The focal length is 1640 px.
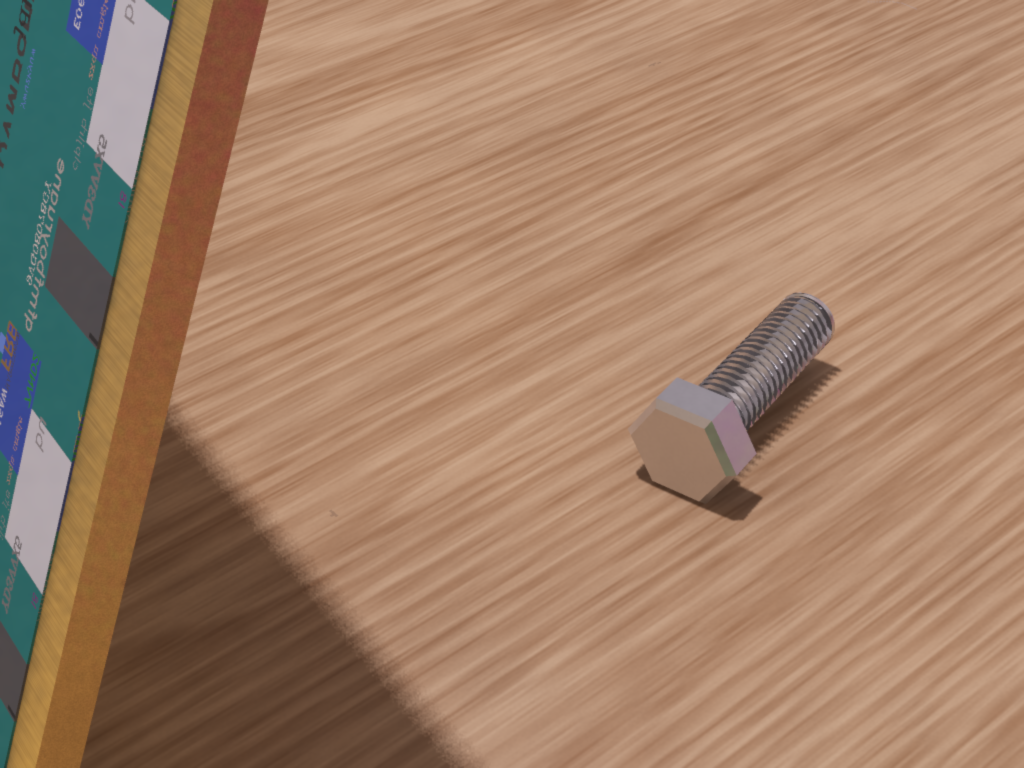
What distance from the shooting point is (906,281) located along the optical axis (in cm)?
44.4

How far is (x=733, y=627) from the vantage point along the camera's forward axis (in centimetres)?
34.6

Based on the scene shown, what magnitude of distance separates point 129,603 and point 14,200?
12.3 centimetres

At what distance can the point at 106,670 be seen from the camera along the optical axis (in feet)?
1.117

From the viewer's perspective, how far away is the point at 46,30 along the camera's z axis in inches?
9.74

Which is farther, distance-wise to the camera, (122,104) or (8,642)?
(8,642)

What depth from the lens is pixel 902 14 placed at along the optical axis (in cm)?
57.0

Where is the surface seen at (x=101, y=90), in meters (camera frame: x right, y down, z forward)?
(-0.059, -0.042, 0.234)

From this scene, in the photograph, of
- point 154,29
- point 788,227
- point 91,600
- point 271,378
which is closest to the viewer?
point 154,29

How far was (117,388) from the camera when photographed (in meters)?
0.235

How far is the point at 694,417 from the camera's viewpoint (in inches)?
14.28

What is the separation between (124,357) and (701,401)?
0.165m

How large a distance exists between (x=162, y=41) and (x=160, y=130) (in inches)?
0.47

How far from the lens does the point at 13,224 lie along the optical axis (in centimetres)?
26.0

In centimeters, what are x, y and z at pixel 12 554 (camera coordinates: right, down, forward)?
(-8.1, 2.8, 26.5)

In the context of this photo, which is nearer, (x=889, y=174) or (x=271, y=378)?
(x=271, y=378)

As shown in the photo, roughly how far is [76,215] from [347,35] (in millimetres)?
337
